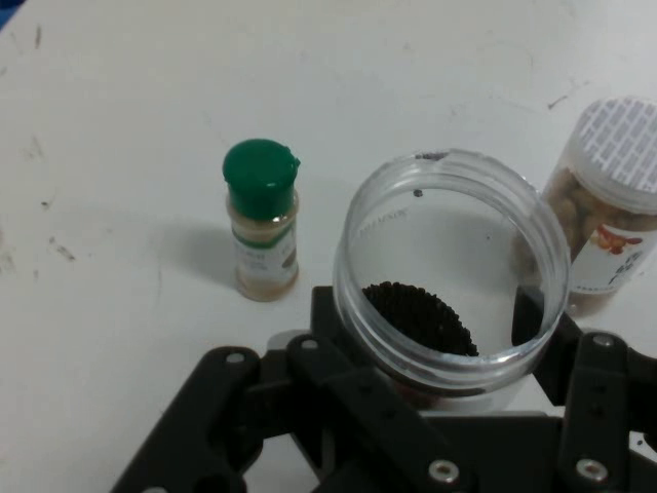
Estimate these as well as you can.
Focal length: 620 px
What distance is the spot at (320, 256) from the camera at, in centimeters? Answer: 39 centimetres
What distance separates the spot at (540, 119) from the camera, in centimeters? Answer: 47 centimetres
Find the difference in distance from the camera, the spot at (238, 38) versus the spot at (330, 225). Use centimeters. Answer: 11 centimetres
Which sits in front relative to the camera, the spot at (529, 40) or the spot at (314, 144)? Answer: the spot at (314, 144)
How far does the camera sit from the spot at (69, 201), in centimeters? Answer: 41 centimetres
How far does the spot at (69, 201) sit from the spot at (238, 38), in centimeters? Answer: 20 centimetres
